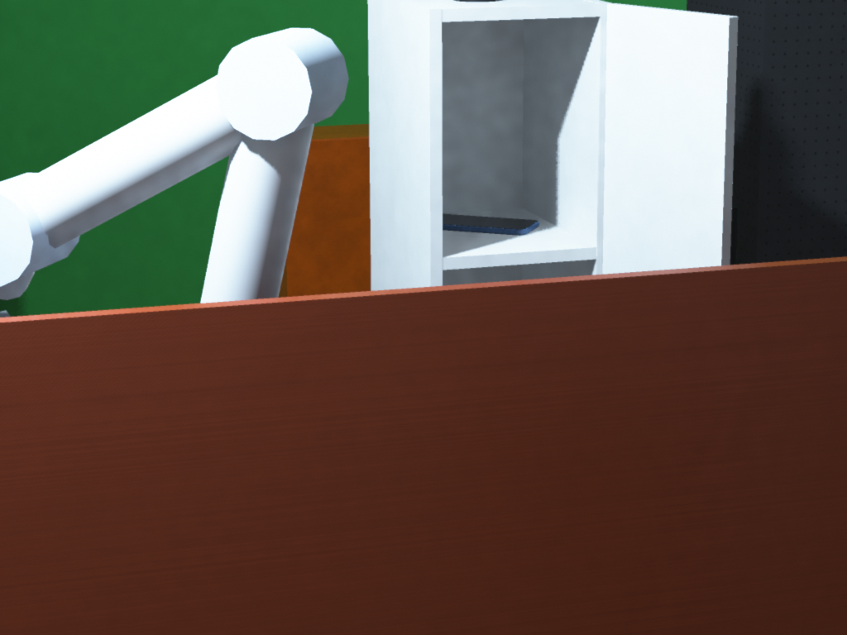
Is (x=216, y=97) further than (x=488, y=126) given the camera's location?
No

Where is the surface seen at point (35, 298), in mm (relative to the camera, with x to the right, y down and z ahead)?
(-1115, -53, 5705)

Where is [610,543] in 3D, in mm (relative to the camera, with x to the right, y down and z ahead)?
(201, 242, 2130)

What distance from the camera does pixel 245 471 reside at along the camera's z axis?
6.535 ft

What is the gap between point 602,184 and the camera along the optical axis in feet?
8.304

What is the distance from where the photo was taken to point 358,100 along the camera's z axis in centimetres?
527.6

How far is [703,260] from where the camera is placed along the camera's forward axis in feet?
7.853

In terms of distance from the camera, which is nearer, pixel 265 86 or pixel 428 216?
pixel 265 86

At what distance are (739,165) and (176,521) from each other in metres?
1.575

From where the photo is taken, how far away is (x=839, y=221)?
327.3 cm

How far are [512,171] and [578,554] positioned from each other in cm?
81.5

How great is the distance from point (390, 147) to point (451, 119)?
0.157 m

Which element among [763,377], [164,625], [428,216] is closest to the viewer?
[164,625]

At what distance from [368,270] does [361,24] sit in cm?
111.1

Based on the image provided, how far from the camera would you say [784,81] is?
3.186m

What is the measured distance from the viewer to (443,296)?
2010mm

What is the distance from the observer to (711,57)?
2.332 m

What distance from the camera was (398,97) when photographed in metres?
2.571

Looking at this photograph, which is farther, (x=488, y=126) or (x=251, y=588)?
(x=488, y=126)

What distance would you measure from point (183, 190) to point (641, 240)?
3156mm

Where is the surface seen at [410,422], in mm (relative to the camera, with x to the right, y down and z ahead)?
(-13, 108, 2031)

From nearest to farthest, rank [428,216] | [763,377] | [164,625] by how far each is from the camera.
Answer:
[164,625] → [763,377] → [428,216]

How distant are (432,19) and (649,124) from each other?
296 millimetres
